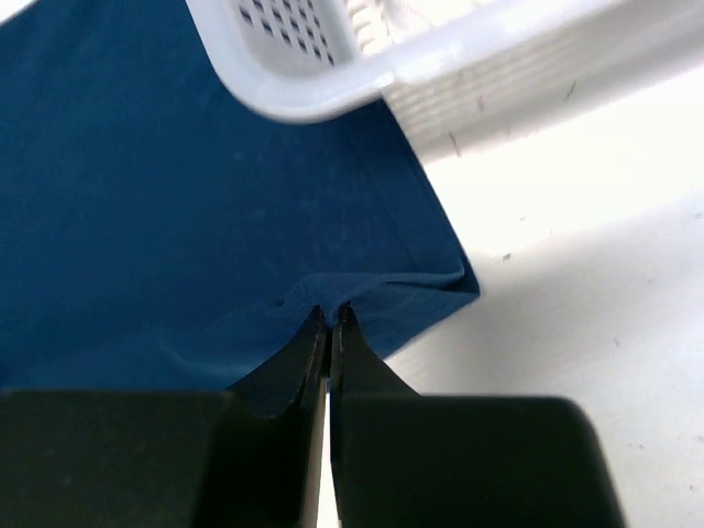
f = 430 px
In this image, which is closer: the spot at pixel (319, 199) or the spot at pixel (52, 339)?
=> the spot at pixel (319, 199)
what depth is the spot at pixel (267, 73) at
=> 0.15 m
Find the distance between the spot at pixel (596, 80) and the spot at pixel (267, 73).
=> 0.17 m
